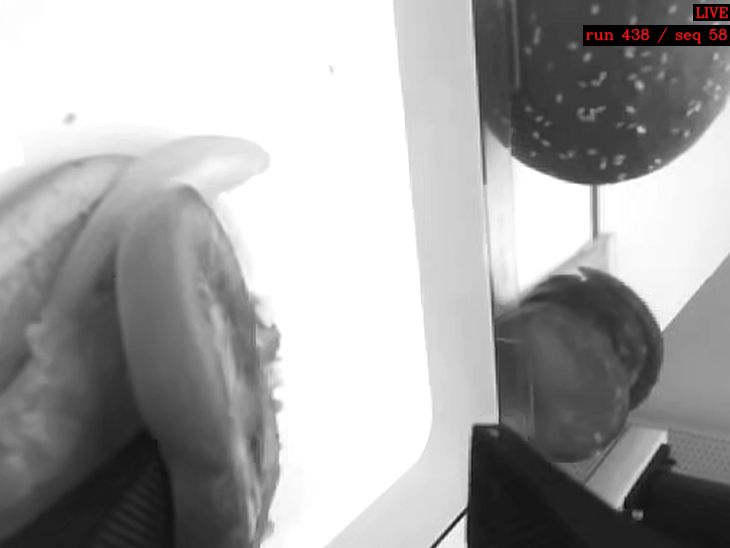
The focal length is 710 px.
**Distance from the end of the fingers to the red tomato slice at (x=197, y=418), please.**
2.8 cm

